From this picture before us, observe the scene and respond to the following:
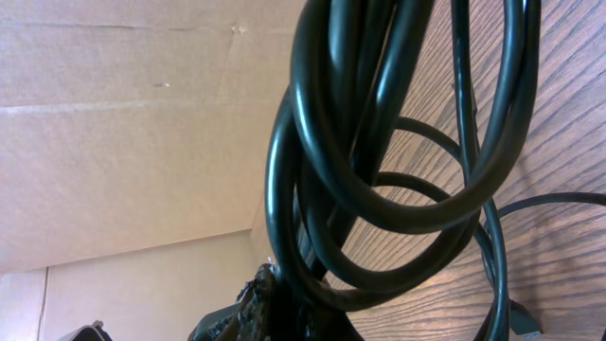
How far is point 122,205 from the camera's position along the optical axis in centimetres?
75.1

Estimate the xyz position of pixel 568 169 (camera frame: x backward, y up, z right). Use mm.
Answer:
(-192, 0, 170)

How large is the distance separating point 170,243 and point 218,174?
45.9 cm

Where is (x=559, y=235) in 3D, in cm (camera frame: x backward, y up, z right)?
(-20.3, -4.5, 17.3)

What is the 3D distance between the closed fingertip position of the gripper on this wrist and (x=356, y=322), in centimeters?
45.1

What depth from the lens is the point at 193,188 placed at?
30.85 inches

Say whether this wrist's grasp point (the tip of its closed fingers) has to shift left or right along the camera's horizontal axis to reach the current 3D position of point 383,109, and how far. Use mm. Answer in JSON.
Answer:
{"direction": "right", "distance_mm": 18}

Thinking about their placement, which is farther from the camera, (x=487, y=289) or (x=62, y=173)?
(x=62, y=173)

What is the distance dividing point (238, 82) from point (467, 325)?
0.461 meters

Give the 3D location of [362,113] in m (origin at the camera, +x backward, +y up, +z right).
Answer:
(-0.068, 0.012, 0.014)

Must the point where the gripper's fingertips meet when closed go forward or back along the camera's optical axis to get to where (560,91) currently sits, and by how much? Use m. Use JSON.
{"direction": "forward", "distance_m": 0.095}

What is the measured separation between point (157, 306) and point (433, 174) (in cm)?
103.9

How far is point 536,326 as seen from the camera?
0.728 feet

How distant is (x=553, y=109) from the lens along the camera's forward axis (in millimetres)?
195

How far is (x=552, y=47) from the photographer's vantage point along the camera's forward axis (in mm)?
190

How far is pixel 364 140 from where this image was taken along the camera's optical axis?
70 millimetres

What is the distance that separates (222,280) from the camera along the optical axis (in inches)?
43.30

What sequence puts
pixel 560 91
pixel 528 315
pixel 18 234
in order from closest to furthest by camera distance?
pixel 560 91 < pixel 528 315 < pixel 18 234

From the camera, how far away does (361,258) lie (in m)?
0.441

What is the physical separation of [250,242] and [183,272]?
0.260m

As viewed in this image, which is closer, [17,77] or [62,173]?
[17,77]

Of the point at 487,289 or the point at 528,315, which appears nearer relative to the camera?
the point at 528,315

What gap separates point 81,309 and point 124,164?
0.654 m

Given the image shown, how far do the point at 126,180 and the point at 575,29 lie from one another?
0.736 m

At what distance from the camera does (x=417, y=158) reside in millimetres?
311

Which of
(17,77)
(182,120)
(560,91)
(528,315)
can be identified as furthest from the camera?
(182,120)

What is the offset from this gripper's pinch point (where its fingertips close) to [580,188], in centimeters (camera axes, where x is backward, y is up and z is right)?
(-9.3, 2.2, 17.4)
